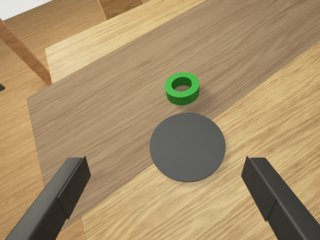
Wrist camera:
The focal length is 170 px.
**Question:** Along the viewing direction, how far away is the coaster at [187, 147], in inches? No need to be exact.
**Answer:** 8 in

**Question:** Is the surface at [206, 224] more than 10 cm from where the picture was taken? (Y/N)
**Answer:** Y

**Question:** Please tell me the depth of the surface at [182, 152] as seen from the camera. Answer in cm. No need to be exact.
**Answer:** 21 cm

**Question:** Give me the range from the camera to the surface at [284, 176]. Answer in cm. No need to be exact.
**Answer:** 18 cm

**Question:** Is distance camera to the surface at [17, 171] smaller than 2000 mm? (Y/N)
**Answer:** Y

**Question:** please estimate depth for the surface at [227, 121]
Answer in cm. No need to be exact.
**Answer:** 23 cm

